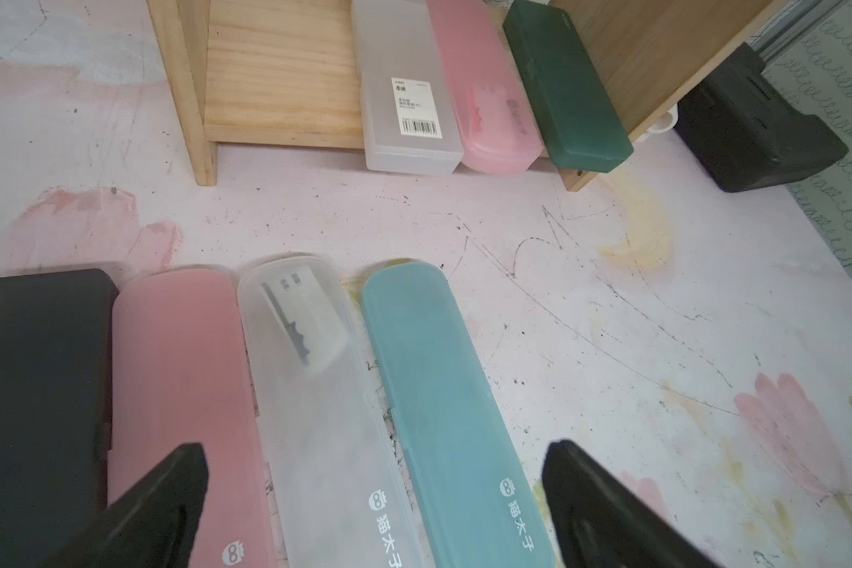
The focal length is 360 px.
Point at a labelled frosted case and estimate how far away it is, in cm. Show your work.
Pixel: (341, 495)
Opposite edges: (262, 442), (381, 416)
Apparent size = √((381 - 262)² + (442 - 416)²) = 122 px
Actual size ≈ 8.2 cm
Distance = focal length × actual size / apparent size = 360 × 8.2 / 122 = 24.2 cm
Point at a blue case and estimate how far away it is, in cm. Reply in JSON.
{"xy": [480, 513], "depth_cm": 23.4}
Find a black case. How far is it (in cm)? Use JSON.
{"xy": [16, 484], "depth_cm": 17.9}
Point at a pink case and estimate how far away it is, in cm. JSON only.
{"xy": [501, 141], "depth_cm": 29.2}
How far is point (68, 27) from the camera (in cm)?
34.3
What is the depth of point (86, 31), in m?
0.347
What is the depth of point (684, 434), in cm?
30.9
